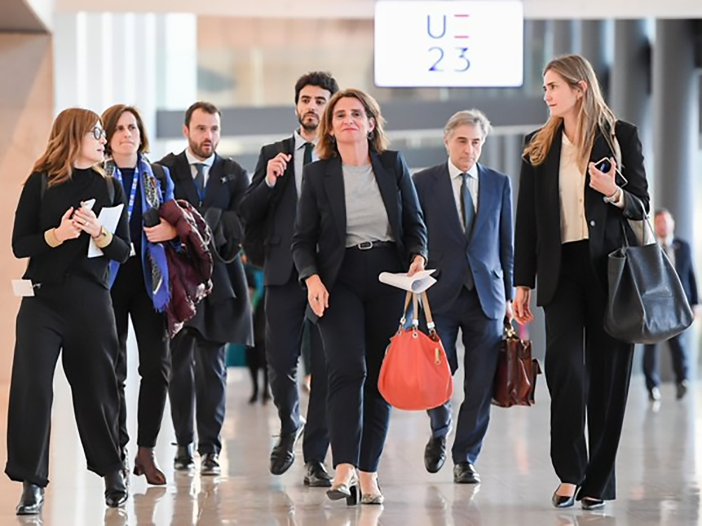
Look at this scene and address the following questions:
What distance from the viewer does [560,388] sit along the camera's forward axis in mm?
11109

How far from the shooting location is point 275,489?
12.3m

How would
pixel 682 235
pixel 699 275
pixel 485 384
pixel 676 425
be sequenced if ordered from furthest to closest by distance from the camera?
1. pixel 699 275
2. pixel 682 235
3. pixel 676 425
4. pixel 485 384

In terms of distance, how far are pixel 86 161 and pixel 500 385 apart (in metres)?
2.80

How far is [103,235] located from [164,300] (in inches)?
50.3

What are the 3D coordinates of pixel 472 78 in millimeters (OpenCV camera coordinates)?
(887, -1354, 19516)

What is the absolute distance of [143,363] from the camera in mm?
12547

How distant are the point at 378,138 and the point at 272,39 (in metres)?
41.1

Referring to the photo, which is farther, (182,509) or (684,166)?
(684,166)

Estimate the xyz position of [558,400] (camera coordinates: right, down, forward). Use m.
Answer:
(0.86, 0.57, 11.11)

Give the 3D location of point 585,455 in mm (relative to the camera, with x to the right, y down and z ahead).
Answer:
(975, 802, 11109)

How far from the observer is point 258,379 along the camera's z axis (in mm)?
25516

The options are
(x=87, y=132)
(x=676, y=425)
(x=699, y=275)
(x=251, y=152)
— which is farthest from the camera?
(x=251, y=152)

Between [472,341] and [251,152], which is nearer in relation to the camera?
[472,341]

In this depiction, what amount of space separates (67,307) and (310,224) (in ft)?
3.77

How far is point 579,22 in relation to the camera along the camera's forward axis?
36812 mm

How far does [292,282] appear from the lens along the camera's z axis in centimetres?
1310

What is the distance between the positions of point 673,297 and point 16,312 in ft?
36.4

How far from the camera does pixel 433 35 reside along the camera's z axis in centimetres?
1956

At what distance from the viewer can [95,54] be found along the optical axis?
29500 mm

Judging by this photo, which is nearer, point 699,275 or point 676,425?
point 676,425

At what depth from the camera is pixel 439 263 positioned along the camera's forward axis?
13430 millimetres

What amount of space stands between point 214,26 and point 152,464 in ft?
120
